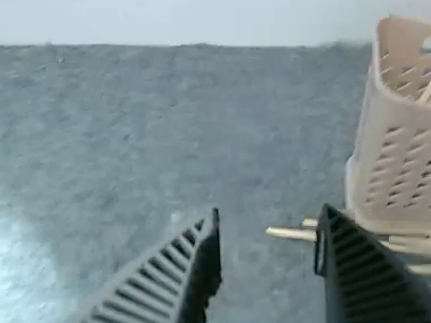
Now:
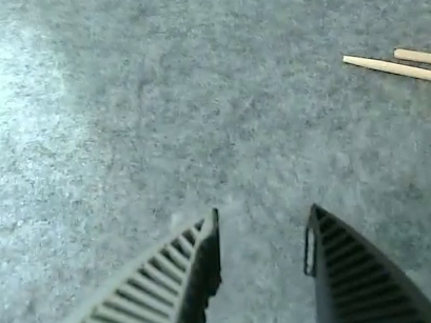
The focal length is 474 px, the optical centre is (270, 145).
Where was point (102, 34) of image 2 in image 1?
[79, 223]
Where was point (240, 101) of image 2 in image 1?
hidden
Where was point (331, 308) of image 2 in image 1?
on the gripper
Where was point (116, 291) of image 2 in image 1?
on the gripper
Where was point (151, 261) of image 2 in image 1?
on the gripper
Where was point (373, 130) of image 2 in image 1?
[294, 286]
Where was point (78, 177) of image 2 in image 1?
out of view
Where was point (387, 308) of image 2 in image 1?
on the gripper
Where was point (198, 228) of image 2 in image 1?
on the gripper
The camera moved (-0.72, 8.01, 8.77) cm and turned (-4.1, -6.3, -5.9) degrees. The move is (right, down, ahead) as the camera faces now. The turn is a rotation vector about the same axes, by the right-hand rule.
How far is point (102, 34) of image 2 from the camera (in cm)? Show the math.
Same point in image 1: (79, 223)
Lens distortion: small
With the camera's turn undone = (79, 223) rotated by (4.1, 6.3, 5.9) degrees = (133, 170)
Shift in y = 170 − 34 = 136 px
Pixels from centre = 170 − 145 = 25 px
Depth = (focal length × move down − pixels from centre × move ahead) ÷ shift = (474 × 8.01 − 25 × 8.77) ÷ 136 = (3796.74 − 219.25) ÷ 136 = 3577.49 ÷ 136 = 26.3 cm
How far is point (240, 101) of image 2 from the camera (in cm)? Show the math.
Same point in image 1: hidden, so can't triangulate
Depth ≈ 24.1 cm
